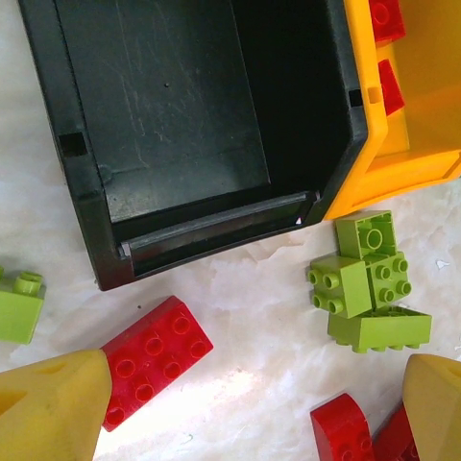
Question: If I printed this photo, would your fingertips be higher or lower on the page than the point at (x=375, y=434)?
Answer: higher

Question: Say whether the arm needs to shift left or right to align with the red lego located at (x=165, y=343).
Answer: left

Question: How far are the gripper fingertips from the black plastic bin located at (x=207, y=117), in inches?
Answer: around 6.1in

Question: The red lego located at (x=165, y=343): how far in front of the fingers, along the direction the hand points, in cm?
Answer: around 7.7cm

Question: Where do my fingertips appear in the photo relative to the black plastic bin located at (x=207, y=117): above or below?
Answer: below

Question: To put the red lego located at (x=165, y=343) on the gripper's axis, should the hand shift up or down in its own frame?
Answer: down

